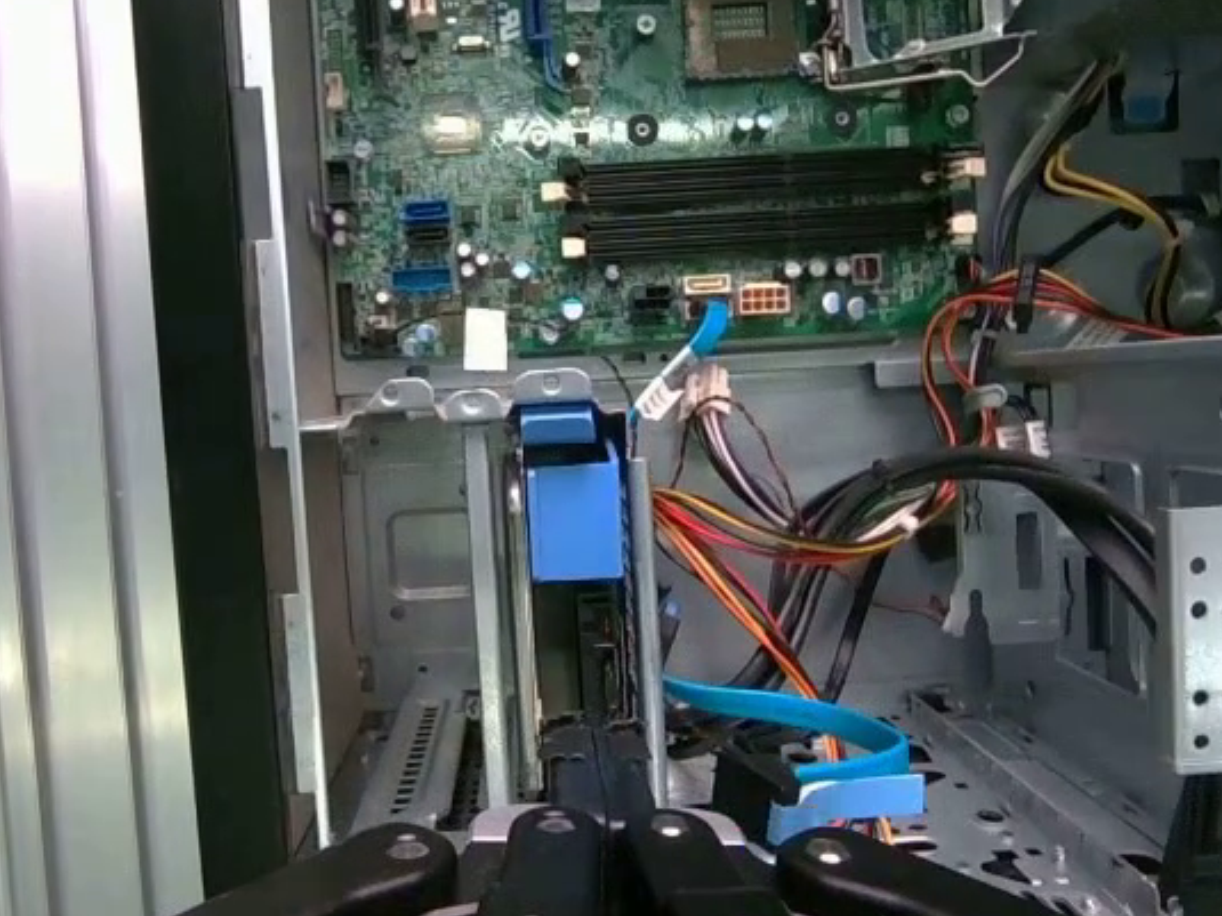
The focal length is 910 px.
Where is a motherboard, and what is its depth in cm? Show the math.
Position in the image: (588, 133)
Edge pixels: (324, 119), (975, 101)
Size in the image = sqrt((975 - 324)^2 + (119 - 101)^2) = 651 px
True size ≈ 24.4 cm
Depth = focal length * true size / size in the image = 910 * 24.4 / 651 = 34.1 cm
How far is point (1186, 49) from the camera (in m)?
0.320
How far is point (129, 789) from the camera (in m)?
0.368
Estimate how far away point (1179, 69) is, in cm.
34.3
